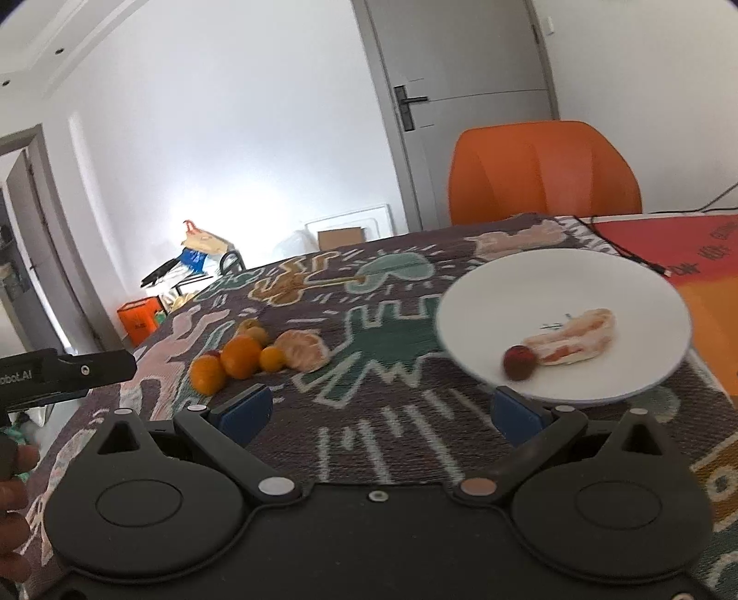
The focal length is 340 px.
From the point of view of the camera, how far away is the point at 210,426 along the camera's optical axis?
3.02 inches

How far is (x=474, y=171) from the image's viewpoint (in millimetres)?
718

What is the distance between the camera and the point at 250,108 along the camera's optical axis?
1558 millimetres

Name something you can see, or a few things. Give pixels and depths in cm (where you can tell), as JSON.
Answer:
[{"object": "white plate", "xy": [563, 296], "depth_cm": 29.3}, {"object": "red mat", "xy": [683, 259]}, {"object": "small red fruit", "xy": [519, 363], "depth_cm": 22.0}, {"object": "orange chair", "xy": [544, 171], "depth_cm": 72.1}]

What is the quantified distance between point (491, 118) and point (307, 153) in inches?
37.90

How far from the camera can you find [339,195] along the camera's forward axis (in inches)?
69.34

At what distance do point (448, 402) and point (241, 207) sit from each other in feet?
6.350

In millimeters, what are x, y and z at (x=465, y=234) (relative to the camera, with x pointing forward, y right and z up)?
(516, 134, 108)

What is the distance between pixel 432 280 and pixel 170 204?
6.998ft

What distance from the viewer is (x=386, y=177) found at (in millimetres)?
1682

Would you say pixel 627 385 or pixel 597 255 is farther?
pixel 597 255

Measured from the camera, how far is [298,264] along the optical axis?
573mm

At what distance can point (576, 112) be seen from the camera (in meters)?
1.200

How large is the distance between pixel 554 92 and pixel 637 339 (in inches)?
67.13

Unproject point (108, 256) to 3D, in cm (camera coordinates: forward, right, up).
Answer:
(213.1, -218.2, 38.4)

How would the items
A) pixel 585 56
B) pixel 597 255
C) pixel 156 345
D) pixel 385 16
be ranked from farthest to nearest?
1. pixel 385 16
2. pixel 585 56
3. pixel 156 345
4. pixel 597 255

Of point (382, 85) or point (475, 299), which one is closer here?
point (475, 299)

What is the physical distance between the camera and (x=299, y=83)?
58.17 inches
